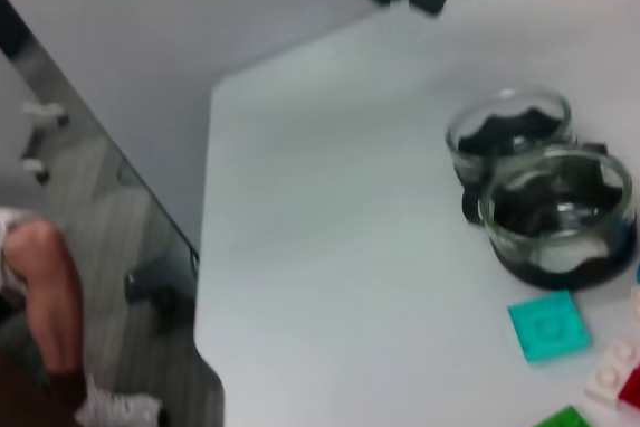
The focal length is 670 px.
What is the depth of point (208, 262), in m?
0.51
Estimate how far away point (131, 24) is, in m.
0.66
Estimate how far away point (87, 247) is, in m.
1.96
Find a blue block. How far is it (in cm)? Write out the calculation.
Pixel: (550, 326)
Endpoints: (517, 337), (578, 316)
Span in pixels = √((578 − 517)² + (337 − 316)²) = 65 px
Actual span ≈ 3.2 cm
Distance = focal length × actual span / span in pixels = 670 × 3.2 / 65 = 33.0 cm
